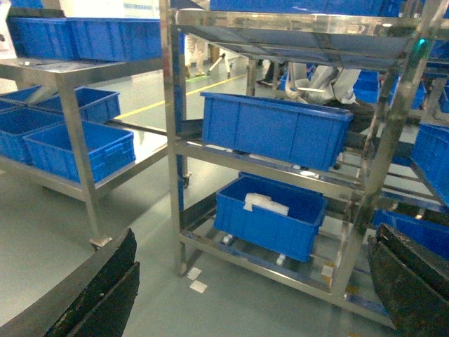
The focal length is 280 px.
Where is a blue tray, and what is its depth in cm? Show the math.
Location: (289, 235)
Edges: (217, 193), (318, 230)
Span in the image = sqrt((318 - 217)^2 + (230 - 193)^2) = 108 px
Physical span: about 42.7 cm
Distance = focal length * physical span / span in the image = 280 * 42.7 / 108 = 110.7 cm
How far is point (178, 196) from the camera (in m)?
1.132
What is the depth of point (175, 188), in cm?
110.8
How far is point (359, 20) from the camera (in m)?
0.632
